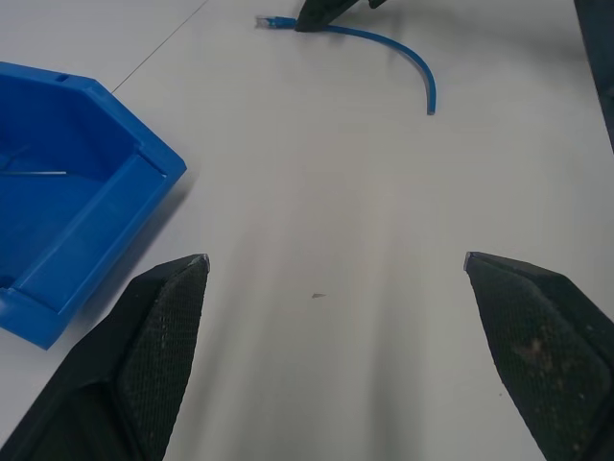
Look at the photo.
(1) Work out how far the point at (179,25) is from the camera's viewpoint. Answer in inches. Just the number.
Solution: 15.3
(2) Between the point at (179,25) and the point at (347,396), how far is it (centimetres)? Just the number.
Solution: 39.3
